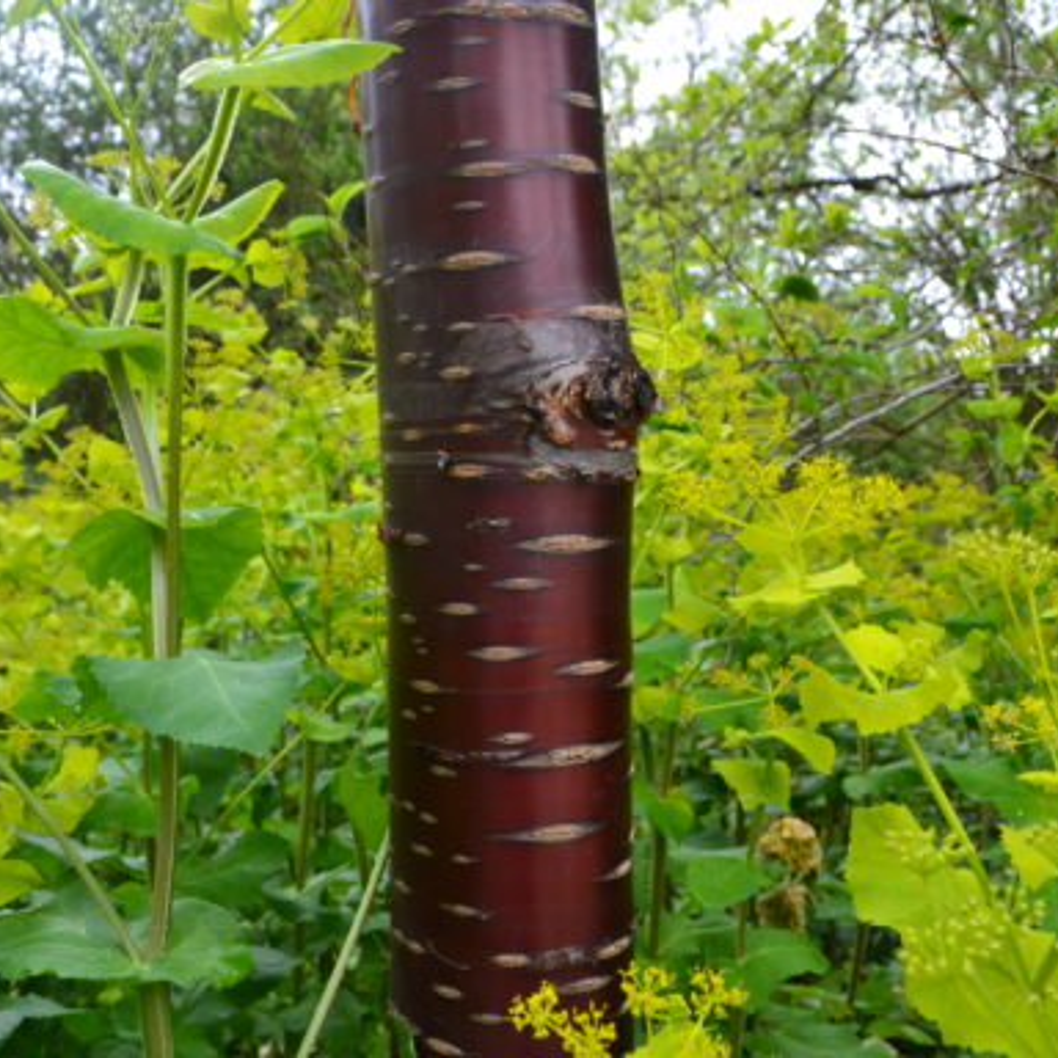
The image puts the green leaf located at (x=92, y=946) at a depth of 63.2cm.
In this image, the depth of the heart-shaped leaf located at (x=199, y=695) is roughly 56.8cm.
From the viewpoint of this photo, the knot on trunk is 59.8cm away.
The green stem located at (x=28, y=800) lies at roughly 61.3cm from the camera.
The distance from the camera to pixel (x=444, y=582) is 60.4cm.
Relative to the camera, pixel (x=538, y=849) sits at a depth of 59.9cm.
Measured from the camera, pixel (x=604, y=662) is 61.8cm away.
